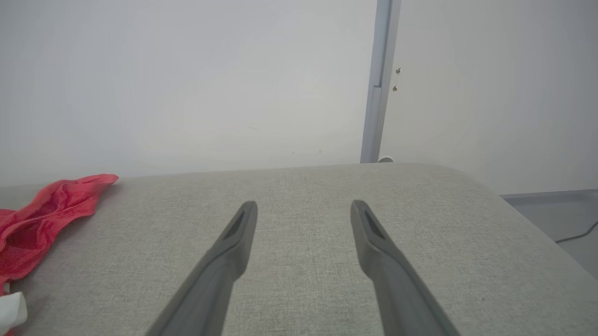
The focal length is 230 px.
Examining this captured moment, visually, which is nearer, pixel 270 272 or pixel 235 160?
pixel 270 272

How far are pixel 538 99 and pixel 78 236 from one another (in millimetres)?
983

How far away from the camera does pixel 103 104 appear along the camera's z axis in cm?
46.8

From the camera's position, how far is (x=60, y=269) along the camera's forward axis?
21.4 centimetres

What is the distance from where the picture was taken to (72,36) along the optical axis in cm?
41.0

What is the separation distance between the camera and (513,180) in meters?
0.704

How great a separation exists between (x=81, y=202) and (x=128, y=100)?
0.271 metres

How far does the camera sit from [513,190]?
28.47 inches

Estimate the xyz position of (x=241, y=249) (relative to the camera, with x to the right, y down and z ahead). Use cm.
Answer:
(-2.0, 3.0, 8.2)

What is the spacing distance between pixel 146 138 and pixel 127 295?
0.408m

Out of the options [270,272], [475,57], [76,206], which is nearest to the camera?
[270,272]

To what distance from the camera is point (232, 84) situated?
479mm

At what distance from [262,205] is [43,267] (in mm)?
228

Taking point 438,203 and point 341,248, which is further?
point 438,203

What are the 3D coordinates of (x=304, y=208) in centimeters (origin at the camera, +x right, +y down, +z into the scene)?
(0.8, 5.2, 28.3)

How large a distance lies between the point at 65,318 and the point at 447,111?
74.7cm

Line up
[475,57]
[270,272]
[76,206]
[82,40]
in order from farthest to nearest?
[475,57], [82,40], [76,206], [270,272]

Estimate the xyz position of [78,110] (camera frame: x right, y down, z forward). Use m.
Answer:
(-0.458, -0.117, 0.467)

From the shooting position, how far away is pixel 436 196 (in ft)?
1.006

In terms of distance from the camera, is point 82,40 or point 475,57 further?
point 475,57

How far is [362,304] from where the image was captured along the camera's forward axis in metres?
0.179

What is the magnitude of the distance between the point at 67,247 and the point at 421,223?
0.386 metres

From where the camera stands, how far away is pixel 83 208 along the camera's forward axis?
0.276 metres
